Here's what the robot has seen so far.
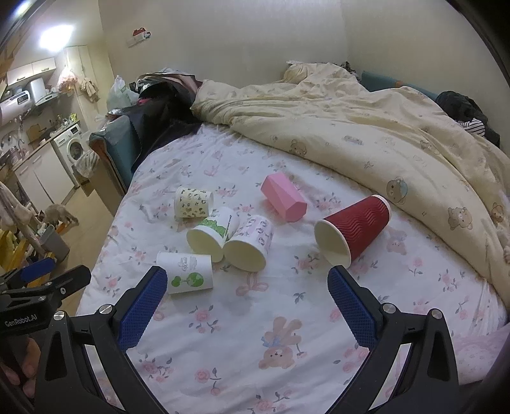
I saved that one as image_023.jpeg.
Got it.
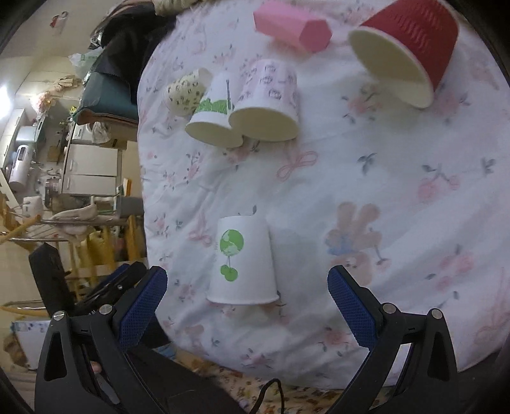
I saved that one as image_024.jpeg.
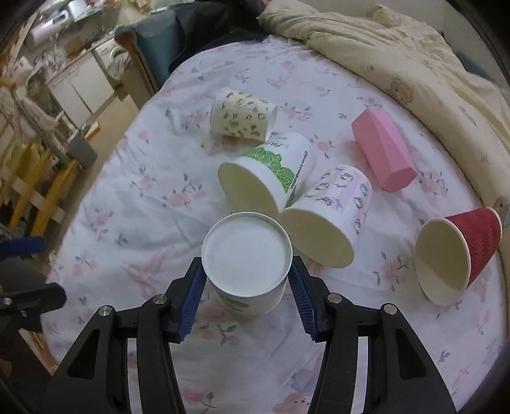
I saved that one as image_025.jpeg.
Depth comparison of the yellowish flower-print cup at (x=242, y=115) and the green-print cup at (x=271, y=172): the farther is the yellowish flower-print cup.
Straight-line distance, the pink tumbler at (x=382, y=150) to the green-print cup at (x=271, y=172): 141 millimetres.
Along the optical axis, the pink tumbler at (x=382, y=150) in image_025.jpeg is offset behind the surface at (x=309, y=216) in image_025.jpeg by 41 millimetres.
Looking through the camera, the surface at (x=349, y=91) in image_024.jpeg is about 151 millimetres away.
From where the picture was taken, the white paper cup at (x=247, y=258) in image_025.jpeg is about 110 millimetres away.
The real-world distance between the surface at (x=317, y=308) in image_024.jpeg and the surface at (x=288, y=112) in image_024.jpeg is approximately 180 millimetres.
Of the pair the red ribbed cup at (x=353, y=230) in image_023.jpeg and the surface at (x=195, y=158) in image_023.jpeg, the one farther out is the surface at (x=195, y=158) in image_023.jpeg.
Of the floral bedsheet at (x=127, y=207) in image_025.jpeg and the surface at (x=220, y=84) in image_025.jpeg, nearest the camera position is the floral bedsheet at (x=127, y=207) in image_025.jpeg.
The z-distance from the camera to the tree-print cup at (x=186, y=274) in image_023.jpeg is 256 millimetres.
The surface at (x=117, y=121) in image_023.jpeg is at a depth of 522 millimetres.
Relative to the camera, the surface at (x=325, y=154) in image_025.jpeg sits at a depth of 231 millimetres.
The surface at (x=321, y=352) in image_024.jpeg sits 150 millimetres from the camera.
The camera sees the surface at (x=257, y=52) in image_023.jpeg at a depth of 1140 millimetres.
